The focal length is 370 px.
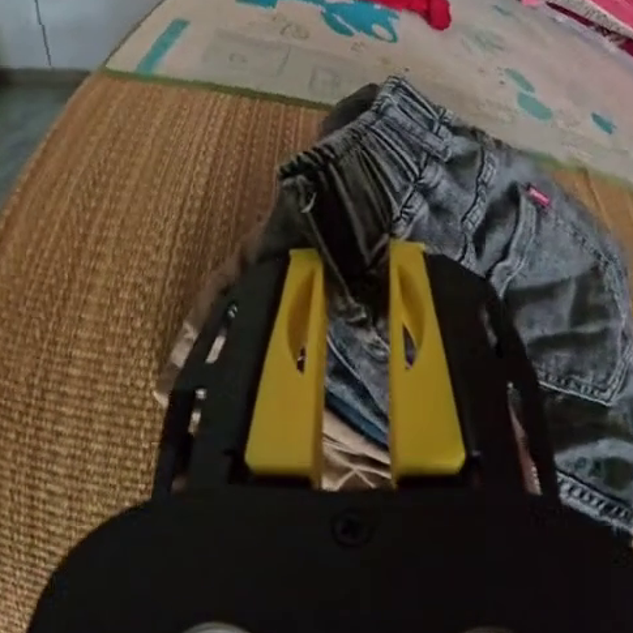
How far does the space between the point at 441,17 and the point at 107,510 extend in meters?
1.297

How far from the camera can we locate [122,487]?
34.9 cm

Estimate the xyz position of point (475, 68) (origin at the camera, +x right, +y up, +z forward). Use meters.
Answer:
(0.407, 0.638, 0.758)

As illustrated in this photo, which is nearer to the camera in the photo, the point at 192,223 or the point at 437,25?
the point at 192,223

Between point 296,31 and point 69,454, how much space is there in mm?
869

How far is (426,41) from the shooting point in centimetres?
76.6

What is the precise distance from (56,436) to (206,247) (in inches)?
11.33

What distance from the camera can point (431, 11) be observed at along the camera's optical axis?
2.646 feet

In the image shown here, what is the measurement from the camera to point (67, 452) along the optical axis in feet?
1.150

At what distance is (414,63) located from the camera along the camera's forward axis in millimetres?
700

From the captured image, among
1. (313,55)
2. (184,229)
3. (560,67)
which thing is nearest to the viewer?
(184,229)

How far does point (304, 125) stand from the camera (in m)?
0.557

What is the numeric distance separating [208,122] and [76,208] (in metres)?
0.244

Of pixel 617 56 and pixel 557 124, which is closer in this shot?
pixel 557 124

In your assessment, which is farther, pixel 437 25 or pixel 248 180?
pixel 437 25

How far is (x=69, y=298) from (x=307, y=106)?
18.81 inches

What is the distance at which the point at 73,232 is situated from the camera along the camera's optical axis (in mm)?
429

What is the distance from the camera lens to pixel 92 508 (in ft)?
1.101

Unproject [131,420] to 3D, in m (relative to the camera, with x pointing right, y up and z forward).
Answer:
(-0.200, -0.117, 0.375)

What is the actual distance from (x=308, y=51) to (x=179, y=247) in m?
0.521

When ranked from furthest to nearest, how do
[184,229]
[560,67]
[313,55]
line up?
[560,67] → [313,55] → [184,229]

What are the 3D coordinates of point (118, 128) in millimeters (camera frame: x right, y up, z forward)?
(-326, 279, 497)

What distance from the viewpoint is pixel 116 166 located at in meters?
0.475
